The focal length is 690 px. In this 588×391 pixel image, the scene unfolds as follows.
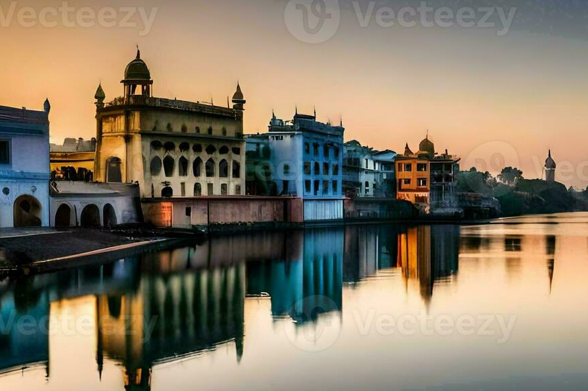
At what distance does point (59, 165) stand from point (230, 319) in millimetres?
42126

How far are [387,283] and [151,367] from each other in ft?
49.9

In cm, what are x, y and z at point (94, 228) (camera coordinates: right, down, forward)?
(-1158, 193, 4133)

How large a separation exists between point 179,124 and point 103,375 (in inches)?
1719

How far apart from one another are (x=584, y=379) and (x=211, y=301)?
1230 cm

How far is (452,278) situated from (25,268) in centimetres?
1692

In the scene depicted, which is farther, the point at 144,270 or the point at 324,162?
the point at 324,162

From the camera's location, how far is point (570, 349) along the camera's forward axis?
15.2m

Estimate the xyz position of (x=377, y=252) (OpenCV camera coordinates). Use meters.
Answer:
(5.23, 3.59, 42.63)

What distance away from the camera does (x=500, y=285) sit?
86.2ft

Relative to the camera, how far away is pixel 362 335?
1711cm

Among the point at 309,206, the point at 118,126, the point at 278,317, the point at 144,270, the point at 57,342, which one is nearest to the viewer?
the point at 57,342

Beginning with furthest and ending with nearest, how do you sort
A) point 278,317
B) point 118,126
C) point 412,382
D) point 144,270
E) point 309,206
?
point 309,206 → point 118,126 → point 144,270 → point 278,317 → point 412,382

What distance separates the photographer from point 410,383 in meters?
12.6

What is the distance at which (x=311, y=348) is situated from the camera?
15597 millimetres

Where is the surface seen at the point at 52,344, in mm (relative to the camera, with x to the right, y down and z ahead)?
(-5234, 3274, 15591)

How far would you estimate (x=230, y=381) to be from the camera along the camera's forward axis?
1268 cm

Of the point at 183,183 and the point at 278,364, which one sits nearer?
the point at 278,364

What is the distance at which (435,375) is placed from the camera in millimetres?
13114

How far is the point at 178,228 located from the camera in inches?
1961

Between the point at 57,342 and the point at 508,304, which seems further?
the point at 508,304

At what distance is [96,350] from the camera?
1509cm

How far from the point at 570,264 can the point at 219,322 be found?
23511mm
